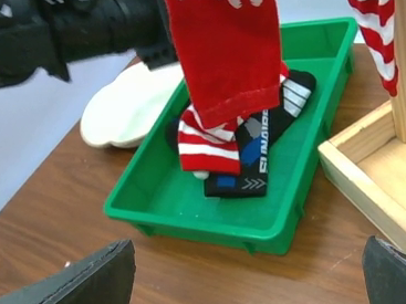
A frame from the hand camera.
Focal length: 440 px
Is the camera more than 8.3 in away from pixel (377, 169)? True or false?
true
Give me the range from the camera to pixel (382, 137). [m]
approx. 0.495 m
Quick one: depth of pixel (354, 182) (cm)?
approx. 43.2 cm
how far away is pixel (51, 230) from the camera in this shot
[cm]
approx. 66.6 cm
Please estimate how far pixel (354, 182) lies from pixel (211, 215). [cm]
approx. 19.3 cm
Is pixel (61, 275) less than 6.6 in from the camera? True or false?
true
